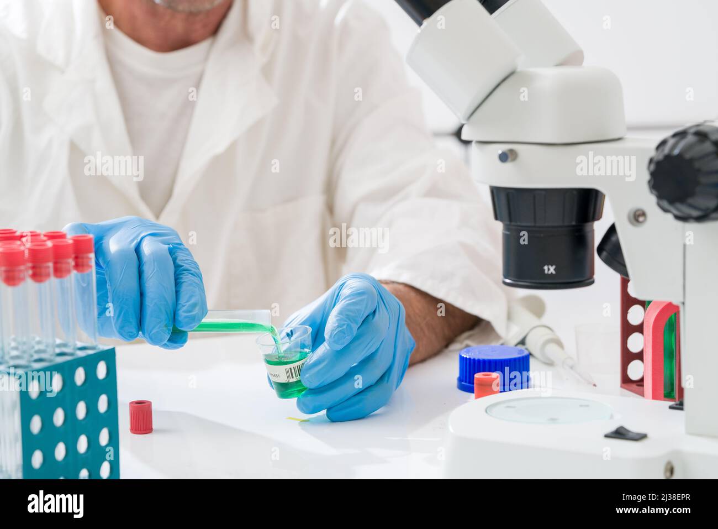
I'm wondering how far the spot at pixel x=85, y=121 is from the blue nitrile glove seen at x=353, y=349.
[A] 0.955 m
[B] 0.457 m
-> [B] 0.457 m
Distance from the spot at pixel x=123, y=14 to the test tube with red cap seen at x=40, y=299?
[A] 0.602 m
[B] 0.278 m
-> [A] 0.602 m
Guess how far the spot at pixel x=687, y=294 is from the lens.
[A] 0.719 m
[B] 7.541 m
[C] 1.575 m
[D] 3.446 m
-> [A] 0.719 m
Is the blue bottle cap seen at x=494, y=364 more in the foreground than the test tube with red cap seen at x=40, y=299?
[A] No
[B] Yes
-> [A] No
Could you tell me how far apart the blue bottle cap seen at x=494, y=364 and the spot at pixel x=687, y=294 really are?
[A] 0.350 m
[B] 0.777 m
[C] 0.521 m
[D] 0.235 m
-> [D] 0.235 m
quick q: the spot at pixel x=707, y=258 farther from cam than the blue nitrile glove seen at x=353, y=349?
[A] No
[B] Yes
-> [A] No
